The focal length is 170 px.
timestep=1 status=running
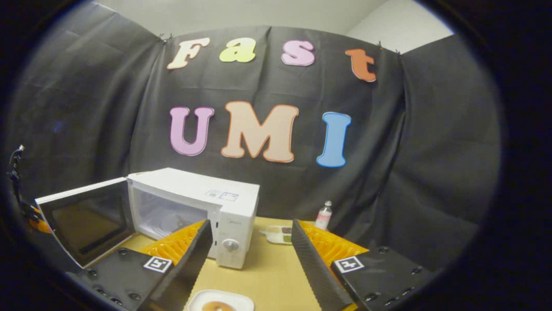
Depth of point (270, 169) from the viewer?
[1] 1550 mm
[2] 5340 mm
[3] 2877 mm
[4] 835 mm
[4] 835 mm
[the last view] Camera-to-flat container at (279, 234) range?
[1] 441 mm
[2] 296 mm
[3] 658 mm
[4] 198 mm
[3] 658 mm
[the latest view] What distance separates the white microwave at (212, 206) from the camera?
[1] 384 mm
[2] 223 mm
[1] 384 mm
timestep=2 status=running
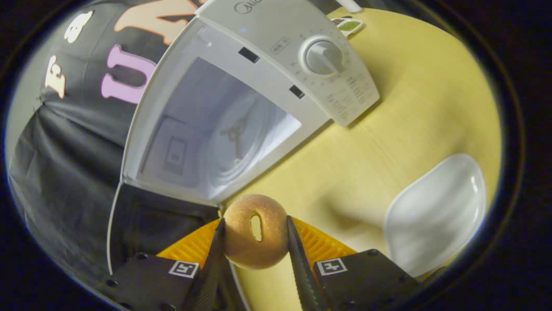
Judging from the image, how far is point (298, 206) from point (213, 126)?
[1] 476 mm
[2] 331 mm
[2] 331 mm
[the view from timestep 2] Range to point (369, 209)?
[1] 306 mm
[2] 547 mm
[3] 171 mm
[3] 171 mm
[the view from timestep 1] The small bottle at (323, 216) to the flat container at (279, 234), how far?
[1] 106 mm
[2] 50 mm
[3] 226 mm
[3] 226 mm
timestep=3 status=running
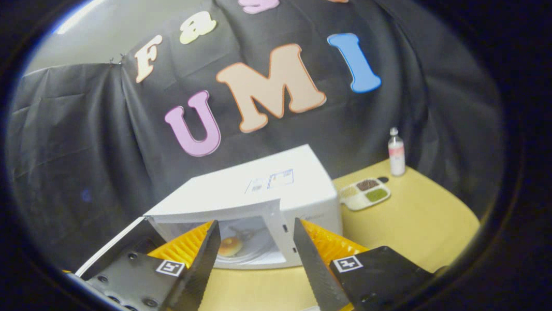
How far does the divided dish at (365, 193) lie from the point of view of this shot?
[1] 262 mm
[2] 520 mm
[2] 520 mm
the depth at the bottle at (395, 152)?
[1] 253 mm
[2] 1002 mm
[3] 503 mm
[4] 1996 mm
[3] 503 mm
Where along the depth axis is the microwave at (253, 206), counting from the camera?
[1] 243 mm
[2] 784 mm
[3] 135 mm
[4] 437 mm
[1] 243 mm
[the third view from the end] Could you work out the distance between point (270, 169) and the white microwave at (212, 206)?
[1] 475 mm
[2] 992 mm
[1] 475 mm
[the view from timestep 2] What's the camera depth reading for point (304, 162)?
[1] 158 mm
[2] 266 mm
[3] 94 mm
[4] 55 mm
[2] 266 mm
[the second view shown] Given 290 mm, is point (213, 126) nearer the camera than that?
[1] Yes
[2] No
[2] No
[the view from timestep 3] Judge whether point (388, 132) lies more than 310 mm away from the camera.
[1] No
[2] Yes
[2] Yes
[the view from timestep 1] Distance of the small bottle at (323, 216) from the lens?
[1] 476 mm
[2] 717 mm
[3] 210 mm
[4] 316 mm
[2] 717 mm
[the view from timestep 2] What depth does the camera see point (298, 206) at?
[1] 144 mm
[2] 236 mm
[2] 236 mm
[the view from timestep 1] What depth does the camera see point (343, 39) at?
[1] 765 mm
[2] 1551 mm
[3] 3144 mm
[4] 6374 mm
[1] 765 mm
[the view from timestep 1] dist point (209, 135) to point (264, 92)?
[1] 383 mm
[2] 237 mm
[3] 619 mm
[1] 383 mm
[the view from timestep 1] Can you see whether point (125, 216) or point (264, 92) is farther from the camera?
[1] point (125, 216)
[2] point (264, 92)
[2] point (264, 92)
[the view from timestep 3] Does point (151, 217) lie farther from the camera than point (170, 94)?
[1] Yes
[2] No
[2] No
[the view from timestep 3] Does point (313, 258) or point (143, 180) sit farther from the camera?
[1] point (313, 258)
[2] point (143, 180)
[2] point (143, 180)
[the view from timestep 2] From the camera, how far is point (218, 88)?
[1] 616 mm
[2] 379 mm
[2] 379 mm
